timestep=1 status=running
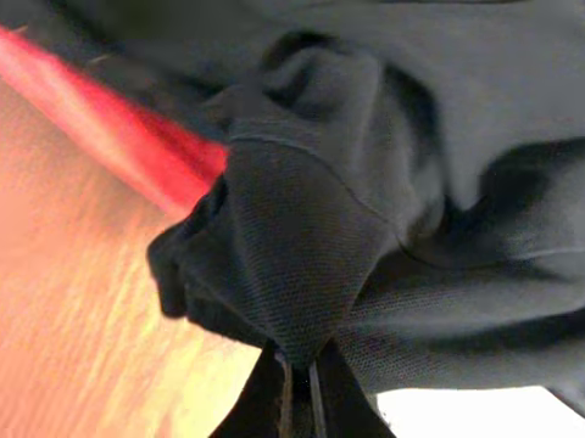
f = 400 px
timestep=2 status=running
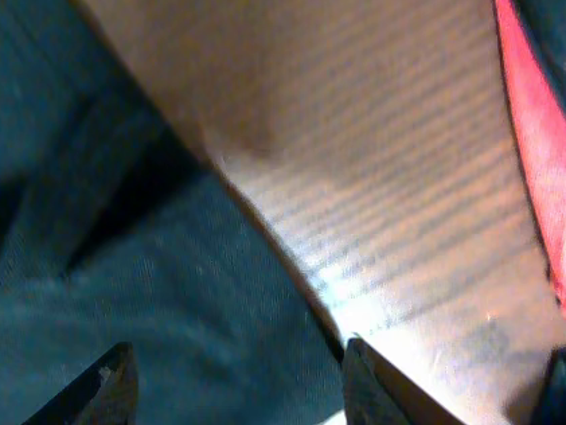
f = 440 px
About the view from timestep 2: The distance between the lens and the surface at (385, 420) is 7 cm.
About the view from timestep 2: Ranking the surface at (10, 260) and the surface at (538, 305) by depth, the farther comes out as the surface at (538, 305).
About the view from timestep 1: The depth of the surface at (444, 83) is 19 cm.
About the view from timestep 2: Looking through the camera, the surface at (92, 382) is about 7 cm away.
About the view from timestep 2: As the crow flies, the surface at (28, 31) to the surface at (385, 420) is 13 cm.
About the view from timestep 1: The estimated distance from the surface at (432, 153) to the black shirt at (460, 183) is 2 cm.
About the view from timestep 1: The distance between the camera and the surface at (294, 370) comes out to 7 cm.
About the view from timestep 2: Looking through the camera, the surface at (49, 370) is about 15 cm away.
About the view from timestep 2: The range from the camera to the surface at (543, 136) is 14 cm.
